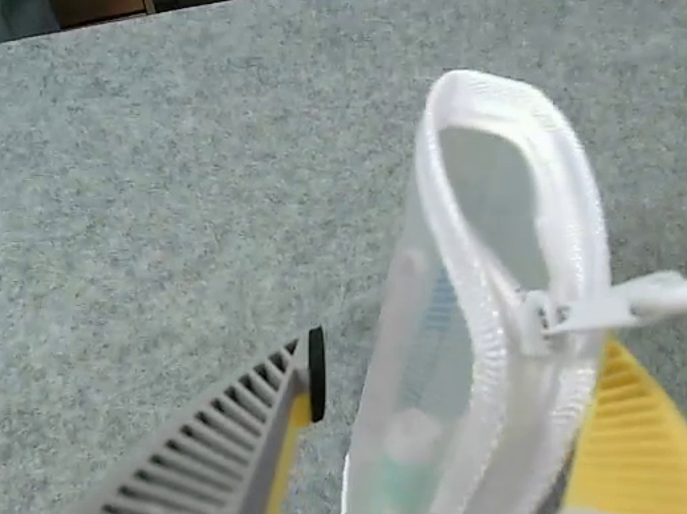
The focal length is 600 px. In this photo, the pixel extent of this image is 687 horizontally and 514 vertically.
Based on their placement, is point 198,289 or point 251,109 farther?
point 251,109

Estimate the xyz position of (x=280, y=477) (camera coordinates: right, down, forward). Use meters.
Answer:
(-0.011, 0.037, 0.102)

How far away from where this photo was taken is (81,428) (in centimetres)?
31.5

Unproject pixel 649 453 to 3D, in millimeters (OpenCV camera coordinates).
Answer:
(46, 30, 91)

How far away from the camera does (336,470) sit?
312mm

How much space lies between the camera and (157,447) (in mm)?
91

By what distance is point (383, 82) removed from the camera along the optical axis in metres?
0.45

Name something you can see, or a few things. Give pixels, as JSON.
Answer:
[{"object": "stationery", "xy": [403, 470]}]

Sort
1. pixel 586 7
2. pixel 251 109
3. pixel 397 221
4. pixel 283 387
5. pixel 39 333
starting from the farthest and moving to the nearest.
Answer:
1. pixel 586 7
2. pixel 251 109
3. pixel 397 221
4. pixel 39 333
5. pixel 283 387

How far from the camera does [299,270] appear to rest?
0.37 meters

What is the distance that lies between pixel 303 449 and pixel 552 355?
0.23 m

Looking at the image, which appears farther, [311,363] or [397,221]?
[397,221]

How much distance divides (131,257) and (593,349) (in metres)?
0.31

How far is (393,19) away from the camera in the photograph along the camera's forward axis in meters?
0.48

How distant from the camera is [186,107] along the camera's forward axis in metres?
0.43

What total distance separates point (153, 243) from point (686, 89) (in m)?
0.41

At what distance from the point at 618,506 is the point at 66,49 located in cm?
47.5

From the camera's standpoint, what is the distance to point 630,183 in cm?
41.7
